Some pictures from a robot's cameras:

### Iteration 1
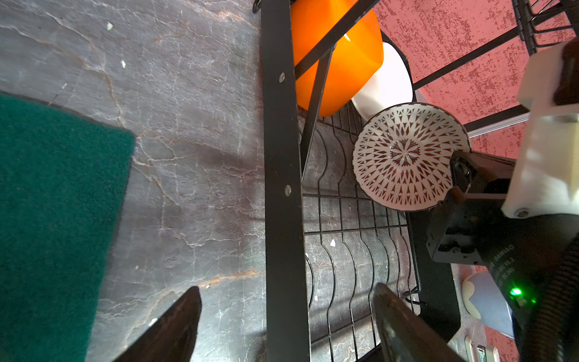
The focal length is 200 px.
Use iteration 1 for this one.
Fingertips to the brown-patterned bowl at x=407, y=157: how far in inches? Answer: 9.1in

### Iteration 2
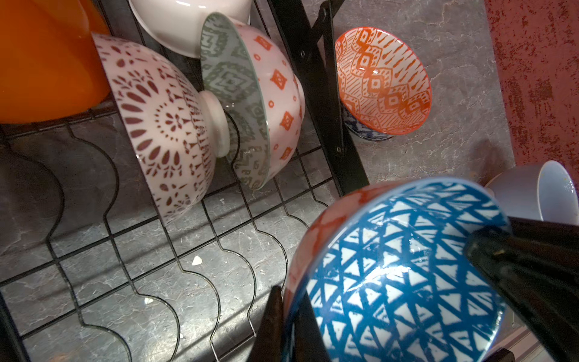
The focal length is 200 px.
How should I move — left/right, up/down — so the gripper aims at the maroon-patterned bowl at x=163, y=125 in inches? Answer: left by 2.3in, up by 2.6in
